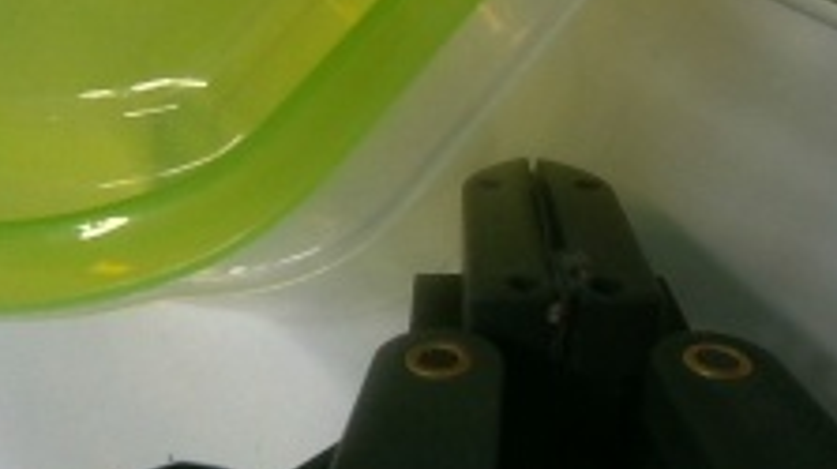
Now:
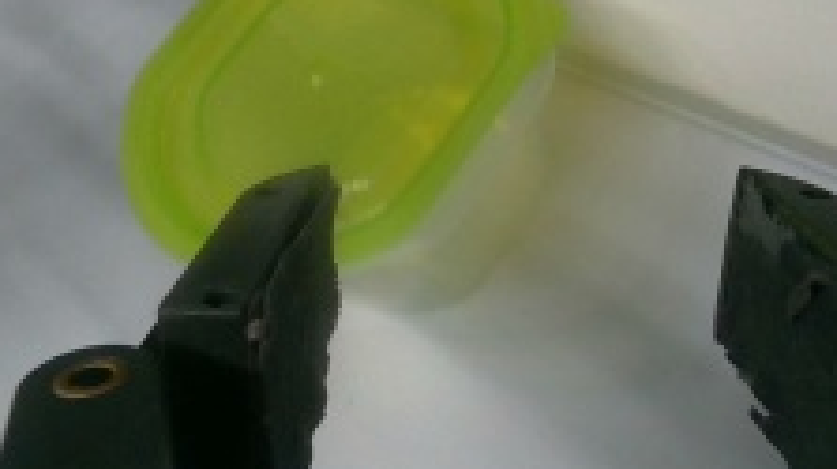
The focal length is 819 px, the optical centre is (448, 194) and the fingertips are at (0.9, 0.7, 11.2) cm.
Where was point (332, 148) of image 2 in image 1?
[154, 1]
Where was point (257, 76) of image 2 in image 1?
out of view
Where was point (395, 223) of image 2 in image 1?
[264, 170]
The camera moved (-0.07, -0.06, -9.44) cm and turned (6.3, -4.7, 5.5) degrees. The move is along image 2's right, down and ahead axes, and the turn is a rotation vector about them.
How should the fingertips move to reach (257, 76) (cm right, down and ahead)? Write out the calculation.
Match in image 1: out of view, so can't triangulate
Estimated depth ≈ 20.4 cm
Right of the camera = (x - centre x) · depth / focal length = (257 - 448) · 20.4 / 819 = -4.8 cm
Down from the camera = (y - centre y) · depth / focal length = (76 - 194) · 20.4 / 819 = -2.9 cm
From the fingertips = (right, down, depth) - fingertips = (-4.8, -2.9, 20.4) - (0.9, 0.7, 11.2) = (-5.7, -3.6, 9.2) cm
Would closing now pinch that exact spot? no
